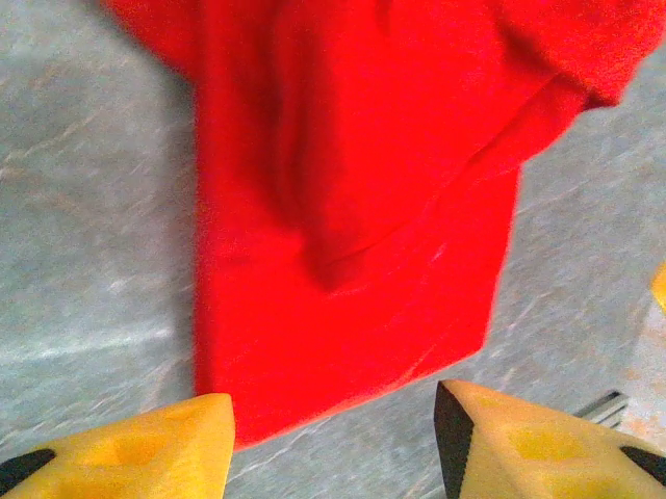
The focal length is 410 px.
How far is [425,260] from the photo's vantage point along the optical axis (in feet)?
0.673

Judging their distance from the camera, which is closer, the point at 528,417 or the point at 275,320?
the point at 528,417

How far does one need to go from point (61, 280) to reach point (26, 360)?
0.098 ft

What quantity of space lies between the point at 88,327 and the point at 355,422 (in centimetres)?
16.3

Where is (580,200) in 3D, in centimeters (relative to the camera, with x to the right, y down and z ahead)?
(20.1, -4.0, 32.3)

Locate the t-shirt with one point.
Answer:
(354, 208)

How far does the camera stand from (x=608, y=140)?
32.0 cm

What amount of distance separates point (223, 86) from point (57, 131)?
51mm

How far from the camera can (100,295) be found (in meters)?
0.143

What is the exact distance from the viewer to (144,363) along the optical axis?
0.524 ft

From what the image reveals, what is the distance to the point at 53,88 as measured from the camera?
0.118 metres

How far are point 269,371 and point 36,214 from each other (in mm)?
102

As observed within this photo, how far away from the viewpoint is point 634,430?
0.595 meters

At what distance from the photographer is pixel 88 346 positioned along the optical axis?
0.479 ft

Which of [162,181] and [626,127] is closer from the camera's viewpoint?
[162,181]

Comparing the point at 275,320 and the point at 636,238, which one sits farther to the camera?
the point at 636,238

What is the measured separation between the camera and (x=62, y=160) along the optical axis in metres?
0.125

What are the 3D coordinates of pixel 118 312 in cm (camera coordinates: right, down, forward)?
(-7.6, 2.3, 14.8)
